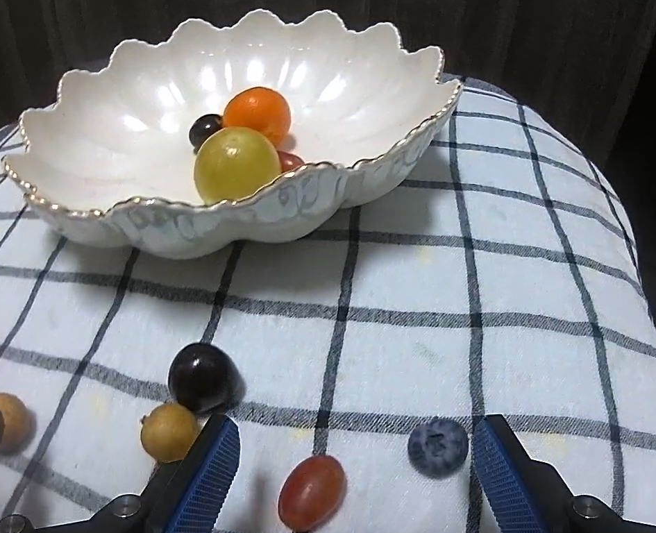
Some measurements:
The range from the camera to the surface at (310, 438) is 15 cm.
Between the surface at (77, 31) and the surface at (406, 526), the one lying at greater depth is the surface at (77, 31).
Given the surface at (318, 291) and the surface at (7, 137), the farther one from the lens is the surface at (7, 137).
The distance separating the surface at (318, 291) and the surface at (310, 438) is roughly 7 cm.
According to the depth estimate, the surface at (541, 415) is 15 cm from the camera.
